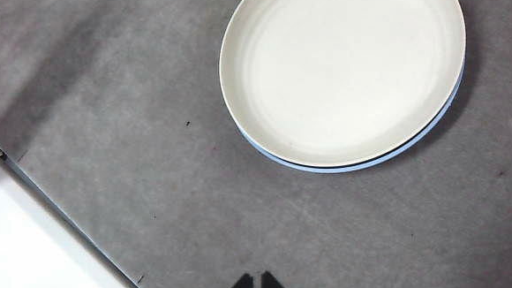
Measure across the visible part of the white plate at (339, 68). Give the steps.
True span ≈ 19.7 cm
Opposite edges: (220, 73), (460, 73)
Span in the image = 460 - 220 = 240 px
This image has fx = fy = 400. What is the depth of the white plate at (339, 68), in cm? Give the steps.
Depth = focal length × true span / span in the image = 400 × 19.7 / 240 = 32.8 cm
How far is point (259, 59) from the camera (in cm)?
38.1
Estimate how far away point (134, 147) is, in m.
0.41
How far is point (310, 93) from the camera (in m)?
0.36
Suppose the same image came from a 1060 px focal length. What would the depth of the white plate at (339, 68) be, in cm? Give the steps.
Depth = focal length × true span / span in the image = 1060 × 19.7 / 240 = 87.0 cm
